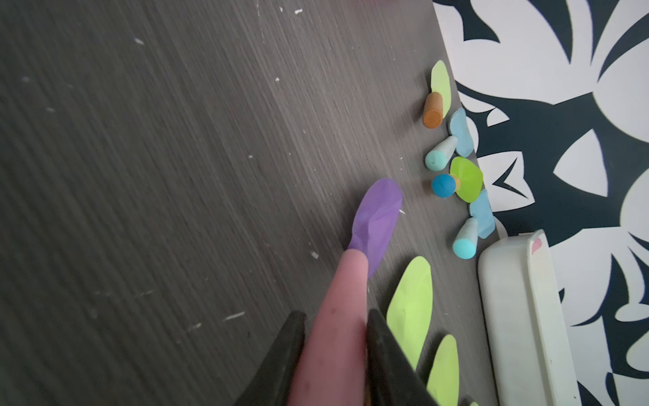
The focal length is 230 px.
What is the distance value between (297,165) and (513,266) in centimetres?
33.9

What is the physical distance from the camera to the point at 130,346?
0.288 feet

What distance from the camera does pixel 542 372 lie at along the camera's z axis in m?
0.290

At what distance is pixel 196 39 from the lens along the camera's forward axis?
0.122 m

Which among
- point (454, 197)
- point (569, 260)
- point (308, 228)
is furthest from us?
point (569, 260)

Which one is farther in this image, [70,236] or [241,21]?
[241,21]

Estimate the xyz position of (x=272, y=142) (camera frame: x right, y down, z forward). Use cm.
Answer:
(-3.7, -3.1, 14.4)

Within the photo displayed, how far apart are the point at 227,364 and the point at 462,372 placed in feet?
0.942

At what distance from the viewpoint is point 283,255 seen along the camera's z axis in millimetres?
137

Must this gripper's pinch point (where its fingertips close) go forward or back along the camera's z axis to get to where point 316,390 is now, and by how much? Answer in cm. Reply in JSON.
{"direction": "back", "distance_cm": 3.3}

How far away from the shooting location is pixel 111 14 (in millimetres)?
99

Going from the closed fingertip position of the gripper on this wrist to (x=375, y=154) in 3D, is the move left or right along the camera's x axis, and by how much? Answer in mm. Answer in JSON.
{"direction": "right", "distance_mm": 42}

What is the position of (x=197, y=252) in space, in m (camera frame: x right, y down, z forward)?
(-0.063, 0.025, 0.107)

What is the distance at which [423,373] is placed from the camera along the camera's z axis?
0.703 feet

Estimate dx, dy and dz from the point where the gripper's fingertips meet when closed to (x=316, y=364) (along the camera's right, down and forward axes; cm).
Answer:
(-0.4, -0.3, -2.7)

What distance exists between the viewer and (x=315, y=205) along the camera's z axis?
15.9 centimetres

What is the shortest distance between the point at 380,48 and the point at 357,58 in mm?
54

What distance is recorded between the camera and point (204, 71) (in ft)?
0.401

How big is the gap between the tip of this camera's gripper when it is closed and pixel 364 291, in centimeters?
2.0

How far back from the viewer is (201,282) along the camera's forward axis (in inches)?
4.19

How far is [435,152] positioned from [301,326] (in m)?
0.246

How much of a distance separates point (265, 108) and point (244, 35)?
0.043 meters

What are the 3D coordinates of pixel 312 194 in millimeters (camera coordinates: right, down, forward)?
(-13, -1, 158)

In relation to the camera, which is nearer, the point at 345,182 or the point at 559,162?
the point at 345,182

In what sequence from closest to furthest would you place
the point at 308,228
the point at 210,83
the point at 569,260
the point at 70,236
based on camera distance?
the point at 70,236 < the point at 210,83 < the point at 308,228 < the point at 569,260

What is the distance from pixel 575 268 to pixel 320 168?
24.45 inches

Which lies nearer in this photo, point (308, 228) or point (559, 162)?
point (308, 228)
